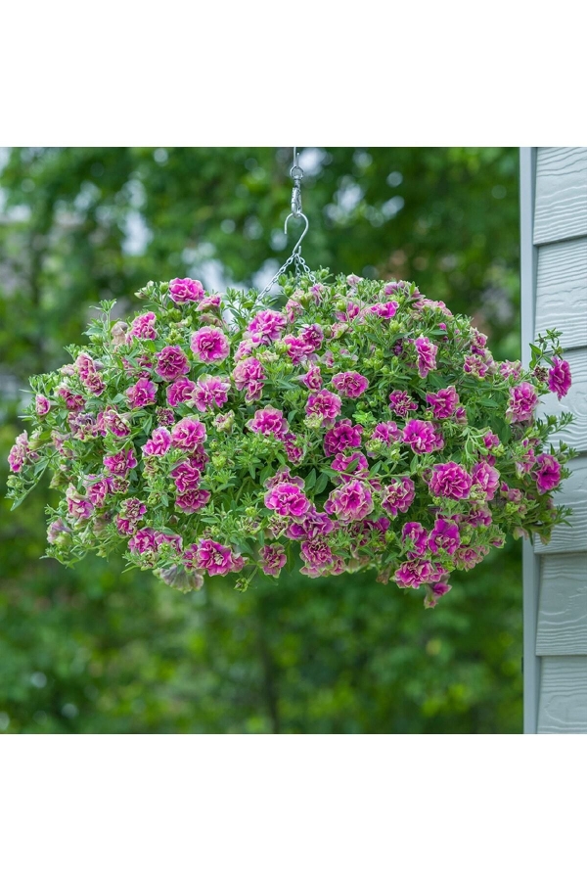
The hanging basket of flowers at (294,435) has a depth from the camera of 140.1cm.
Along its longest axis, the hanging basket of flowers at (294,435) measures 55.0cm.
